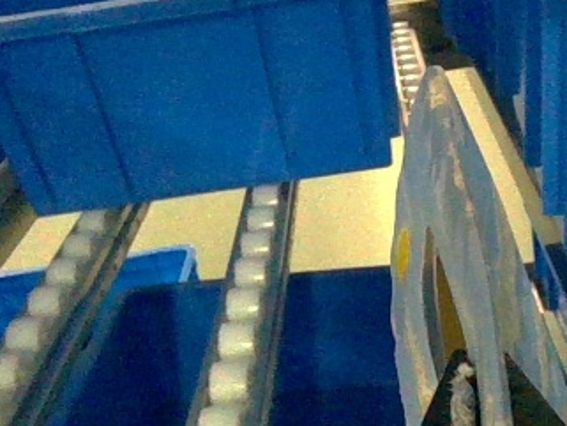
Pixel (334, 11) has a depth from the camera of 51.9 centimeters.
Pixel (297, 34) has a depth from the camera of 53.0 centimeters.
Pixel (403, 278) has a depth from the camera of 20.0 centimeters.
Pixel (92, 29) has a depth from the camera of 52.3 centimeters.
Pixel (262, 32) has a depth from the camera of 52.8 centimeters.
Pixel (211, 87) has a depth from the camera of 55.7 centimeters.
